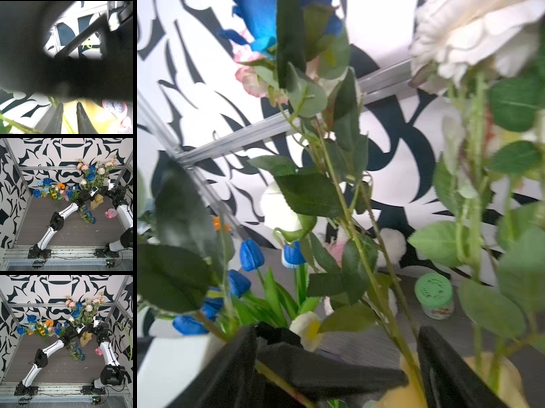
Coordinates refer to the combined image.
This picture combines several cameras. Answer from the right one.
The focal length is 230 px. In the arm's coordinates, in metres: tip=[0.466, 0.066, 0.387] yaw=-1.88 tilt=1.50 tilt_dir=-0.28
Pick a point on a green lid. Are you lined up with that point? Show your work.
Green lid: pixel (434, 295)
Spot straight below the gripper: (382, 391)
Offset right in the picture ~ 0.056 m
Offset up in the picture ~ 0.236 m
Picture right, in the arm's axes = (cos(yaw), sin(yaw)) = (cos(-1.88), sin(-1.88)) = (-0.304, -0.953)
Picture up, in the arm's axes = (-sin(yaw), cos(yaw)) = (0.953, -0.304)
Move = offset right * picture right + offset up * picture up = 0.056 * (-0.304, -0.953) + 0.236 * (0.953, -0.304) = (0.208, -0.125) m
New position = tip + move = (0.466, 0.066) + (0.208, -0.125) = (0.674, -0.059) m
Distance to move = sqrt(0.208**2 + (-0.125)**2) = 0.243 m
Lined up (within 0.02 m)? 0.243 >= 0.02, so no
